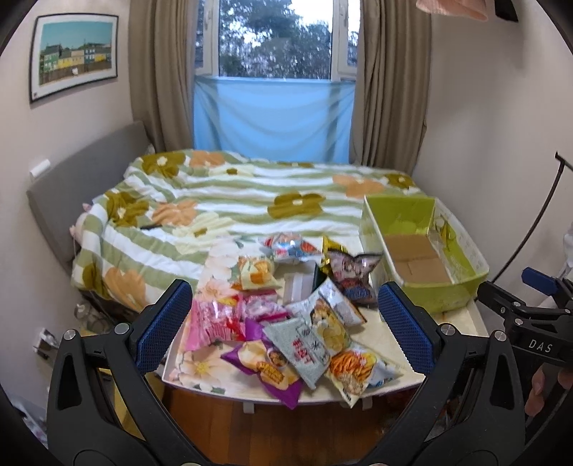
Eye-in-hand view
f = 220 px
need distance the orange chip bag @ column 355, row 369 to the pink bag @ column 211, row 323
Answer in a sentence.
distance from the orange chip bag @ column 355, row 369 to the pink bag @ column 211, row 323 is roughly 9.6 in
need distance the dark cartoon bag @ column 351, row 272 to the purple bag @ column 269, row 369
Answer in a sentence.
distance from the dark cartoon bag @ column 351, row 272 to the purple bag @ column 269, row 369 is roughly 9.4 in
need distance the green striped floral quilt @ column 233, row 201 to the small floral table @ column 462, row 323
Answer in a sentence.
distance from the green striped floral quilt @ column 233, row 201 to the small floral table @ column 462, row 323 is roughly 42.2 in
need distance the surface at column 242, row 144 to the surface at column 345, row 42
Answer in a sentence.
distance from the surface at column 242, row 144 to the surface at column 345, row 42 is roughly 46.3 in
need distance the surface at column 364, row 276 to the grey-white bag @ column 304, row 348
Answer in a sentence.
distance from the surface at column 364, row 276 to the grey-white bag @ column 304, row 348 is roughly 7.8 in
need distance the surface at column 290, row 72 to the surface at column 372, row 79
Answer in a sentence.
distance from the surface at column 290, row 72 to the surface at column 372, row 79 is roughly 23.8 in
